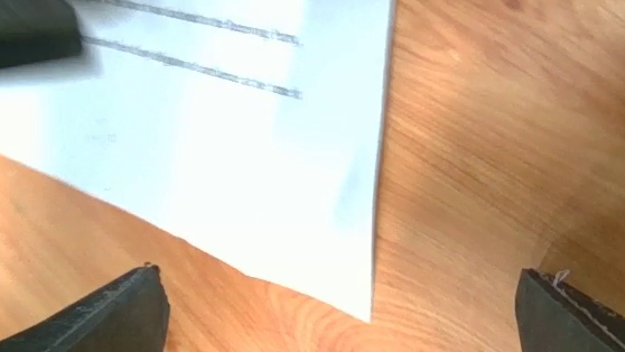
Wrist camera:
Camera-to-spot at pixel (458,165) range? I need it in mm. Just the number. 153
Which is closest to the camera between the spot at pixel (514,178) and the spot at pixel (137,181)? spot at pixel (514,178)
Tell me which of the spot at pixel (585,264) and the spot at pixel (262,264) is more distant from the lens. spot at pixel (262,264)
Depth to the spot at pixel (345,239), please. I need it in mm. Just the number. 180
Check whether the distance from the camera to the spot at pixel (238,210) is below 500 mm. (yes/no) Yes
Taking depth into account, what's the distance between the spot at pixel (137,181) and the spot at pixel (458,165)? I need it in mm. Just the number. 118
